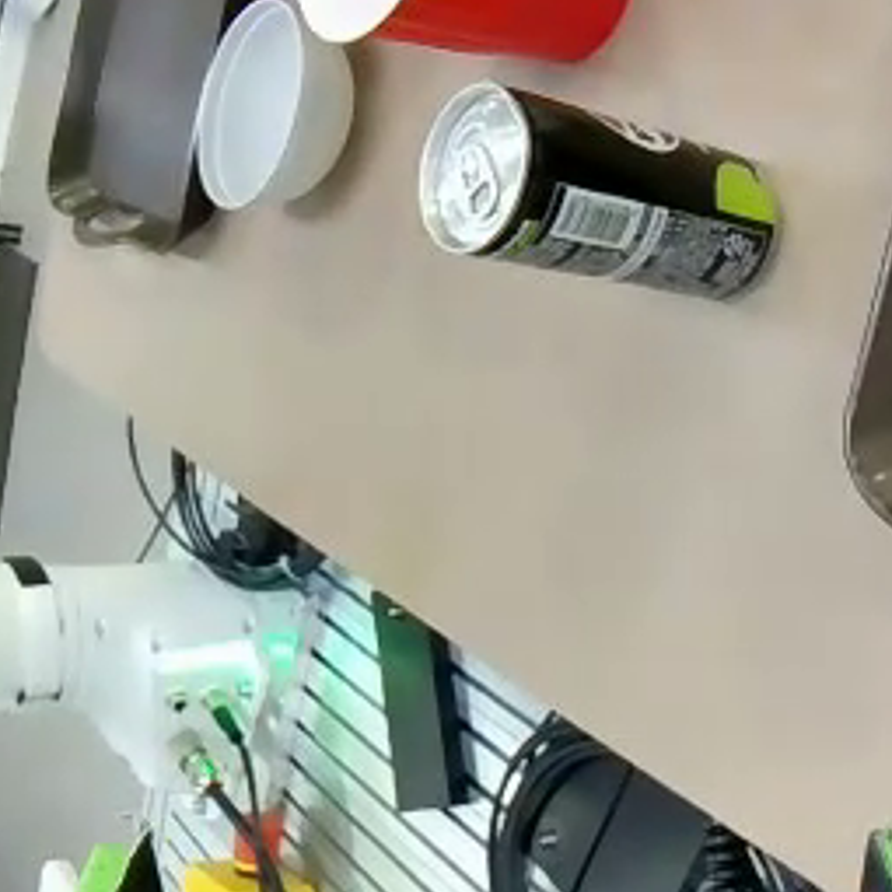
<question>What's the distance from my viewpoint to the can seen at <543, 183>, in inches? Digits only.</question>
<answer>14</answer>
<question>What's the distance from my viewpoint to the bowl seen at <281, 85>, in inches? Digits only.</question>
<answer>25</answer>
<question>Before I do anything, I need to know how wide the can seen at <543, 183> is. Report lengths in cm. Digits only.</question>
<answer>5</answer>
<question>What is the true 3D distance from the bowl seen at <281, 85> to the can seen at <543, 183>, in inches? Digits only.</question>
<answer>13</answer>
